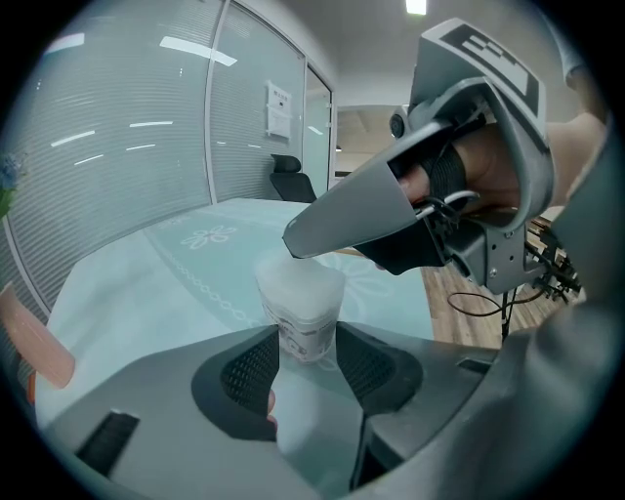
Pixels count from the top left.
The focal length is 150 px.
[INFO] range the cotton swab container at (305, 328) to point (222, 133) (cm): 112.3
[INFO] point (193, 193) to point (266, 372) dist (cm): 95.3
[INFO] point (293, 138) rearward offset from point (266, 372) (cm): 120.8
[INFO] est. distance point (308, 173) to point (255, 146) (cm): 94.0
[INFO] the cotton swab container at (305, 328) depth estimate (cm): 8.3
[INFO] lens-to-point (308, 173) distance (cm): 177.6
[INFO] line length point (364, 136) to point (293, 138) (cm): 399.5
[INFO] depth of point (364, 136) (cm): 381.5
